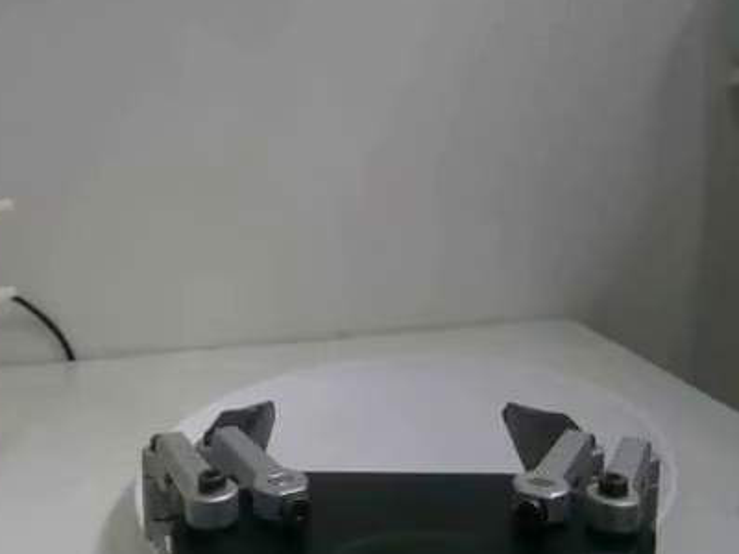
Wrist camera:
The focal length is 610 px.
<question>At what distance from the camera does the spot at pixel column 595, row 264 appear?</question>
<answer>Around 730 millimetres</answer>
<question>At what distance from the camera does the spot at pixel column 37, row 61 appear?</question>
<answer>Around 604 millimetres</answer>
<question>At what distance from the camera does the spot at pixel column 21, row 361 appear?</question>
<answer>Around 653 millimetres</answer>
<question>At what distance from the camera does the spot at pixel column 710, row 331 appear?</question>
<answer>Around 768 millimetres</answer>
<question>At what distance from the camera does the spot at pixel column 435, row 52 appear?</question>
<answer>Around 656 millimetres</answer>
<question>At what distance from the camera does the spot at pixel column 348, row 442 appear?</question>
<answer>Around 443 millimetres</answer>
